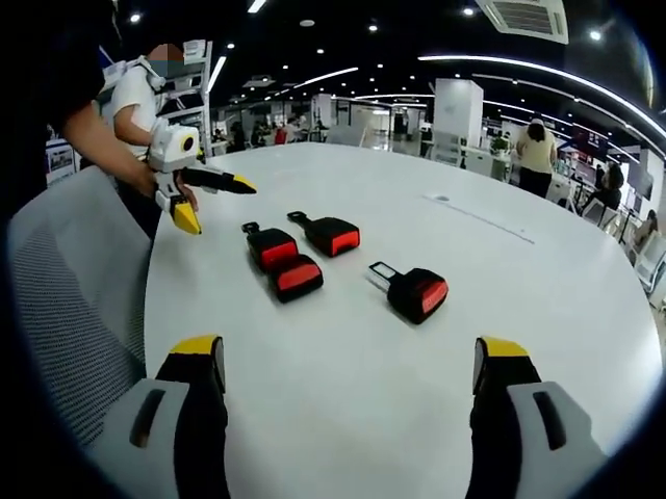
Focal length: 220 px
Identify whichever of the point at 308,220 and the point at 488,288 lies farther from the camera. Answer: point at 308,220
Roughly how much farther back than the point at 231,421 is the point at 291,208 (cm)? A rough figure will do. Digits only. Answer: 35
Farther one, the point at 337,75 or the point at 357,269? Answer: point at 337,75
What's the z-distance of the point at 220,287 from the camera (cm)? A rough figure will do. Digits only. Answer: 24
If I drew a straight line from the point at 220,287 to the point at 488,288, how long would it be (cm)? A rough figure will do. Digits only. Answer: 34
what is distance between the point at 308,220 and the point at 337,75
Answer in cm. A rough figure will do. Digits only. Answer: 665
